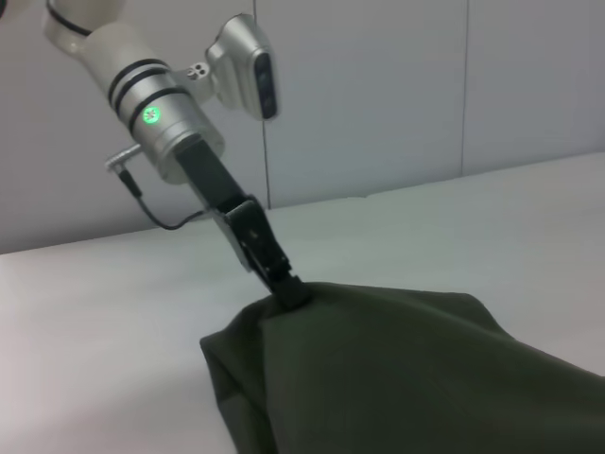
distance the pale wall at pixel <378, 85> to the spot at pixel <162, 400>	686 millimetres.
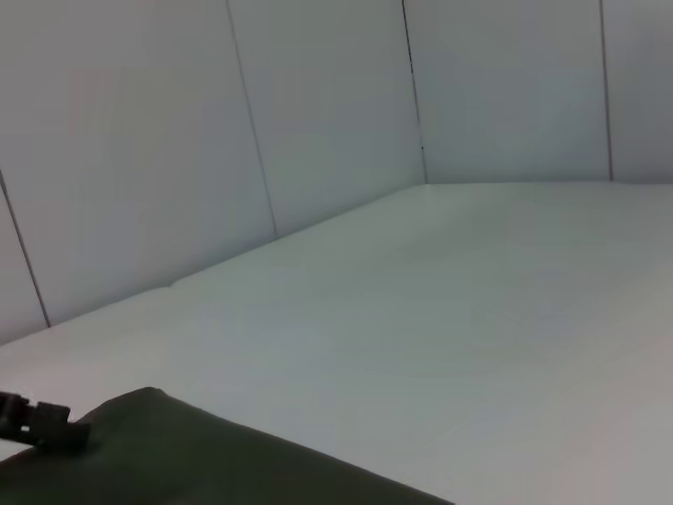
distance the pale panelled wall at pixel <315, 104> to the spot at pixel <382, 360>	665 millimetres.
